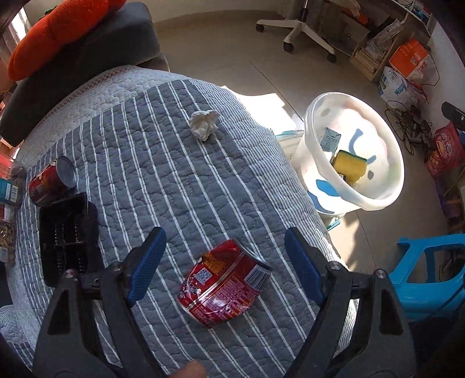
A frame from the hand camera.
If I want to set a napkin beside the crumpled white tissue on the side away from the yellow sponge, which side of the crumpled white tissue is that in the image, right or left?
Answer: Left.
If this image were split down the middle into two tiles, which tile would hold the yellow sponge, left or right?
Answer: Right.
